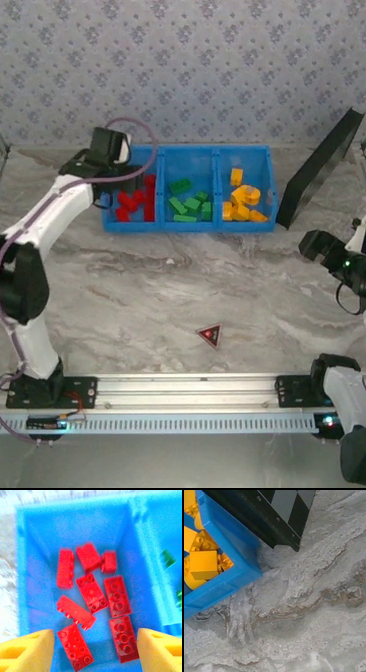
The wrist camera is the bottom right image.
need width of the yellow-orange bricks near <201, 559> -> 41 mm
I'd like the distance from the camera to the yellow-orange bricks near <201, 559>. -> 341 mm
